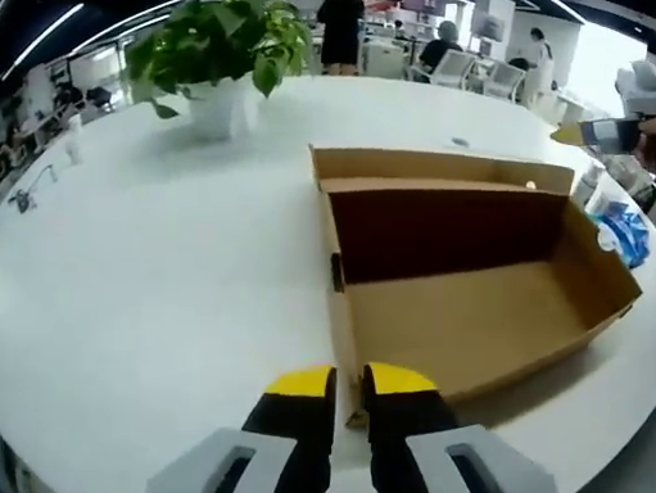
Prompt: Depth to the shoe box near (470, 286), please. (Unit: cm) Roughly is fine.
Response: It's about 24 cm away.

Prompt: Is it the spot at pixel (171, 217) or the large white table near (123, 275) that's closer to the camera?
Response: Going with the large white table near (123, 275).

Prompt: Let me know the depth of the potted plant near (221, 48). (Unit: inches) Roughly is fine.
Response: It's about 12 in away.

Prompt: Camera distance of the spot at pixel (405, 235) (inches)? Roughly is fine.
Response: 9 in.

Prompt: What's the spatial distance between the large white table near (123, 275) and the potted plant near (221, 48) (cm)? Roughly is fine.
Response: About 34 cm, straight-line.

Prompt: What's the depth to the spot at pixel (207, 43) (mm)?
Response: 287 mm, roughly.

